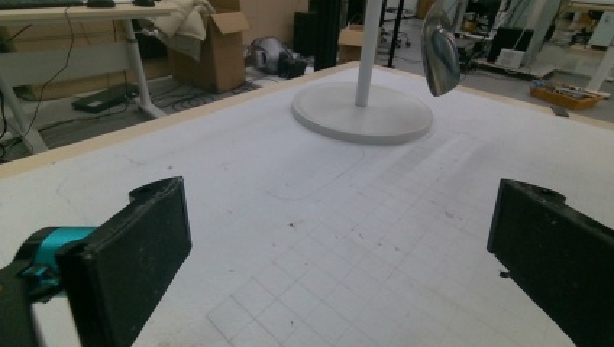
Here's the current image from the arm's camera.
Camera-to-bowl located at 439,49 range? Answer in a sentence. The bowl located at 439,49 appears at a camera distance of 347mm.
For this image, determine the depth of the spot at 469,204. Answer in a sentence. Along the camera's viewing axis, the spot at 469,204 is 307mm out.
farther from camera: the spot at 81,35 or the spot at 480,227? Answer in a sentence. Given the spot at 81,35 and the spot at 480,227, the farther one from the lens is the spot at 81,35.
Of the spot at 380,262 and the spot at 540,23, which sits deeper in the scene? Answer in a sentence. Comparing the spot at 540,23 and the spot at 380,262, the more distant object is the spot at 540,23.
